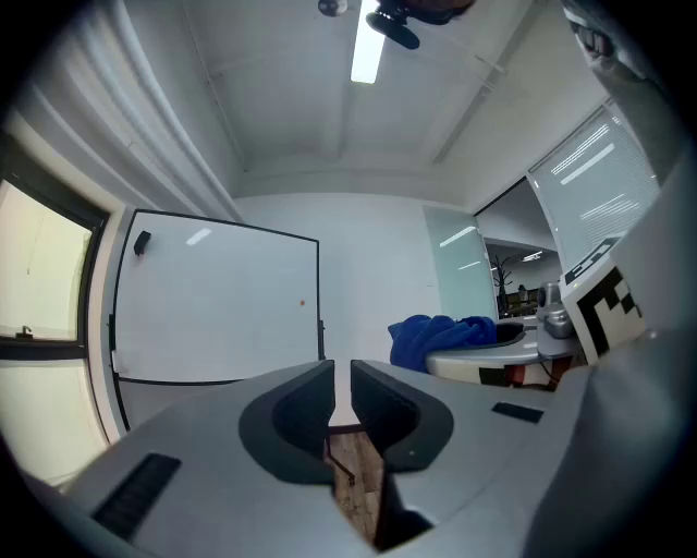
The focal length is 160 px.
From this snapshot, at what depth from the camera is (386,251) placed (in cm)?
163.7

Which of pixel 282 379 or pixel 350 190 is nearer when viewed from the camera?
pixel 282 379

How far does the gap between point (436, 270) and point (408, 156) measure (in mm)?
1957

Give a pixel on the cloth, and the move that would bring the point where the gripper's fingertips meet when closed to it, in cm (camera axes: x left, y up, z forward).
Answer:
[442, 336], offset (-8.2, -0.1, 2.6)

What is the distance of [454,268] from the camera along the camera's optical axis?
166.7 centimetres

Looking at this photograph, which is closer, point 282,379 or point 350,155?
point 282,379

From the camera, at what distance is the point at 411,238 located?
169.3 centimetres

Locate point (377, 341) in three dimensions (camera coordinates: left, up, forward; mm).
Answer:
(-286, -587, 1452)

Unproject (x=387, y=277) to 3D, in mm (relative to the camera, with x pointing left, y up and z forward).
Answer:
(-399, 11, 1582)

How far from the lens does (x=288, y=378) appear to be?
0.074m

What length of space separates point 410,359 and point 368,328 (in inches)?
54.36

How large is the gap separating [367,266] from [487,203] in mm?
1823

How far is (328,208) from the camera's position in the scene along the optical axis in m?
1.698

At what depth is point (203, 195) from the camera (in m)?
0.929

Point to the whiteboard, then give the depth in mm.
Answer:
(217,310), 735 mm

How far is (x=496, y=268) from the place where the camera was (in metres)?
1.702

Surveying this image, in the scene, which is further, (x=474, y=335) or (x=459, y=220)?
(x=459, y=220)

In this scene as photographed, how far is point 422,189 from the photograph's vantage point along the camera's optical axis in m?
2.068

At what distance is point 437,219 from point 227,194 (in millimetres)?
2146
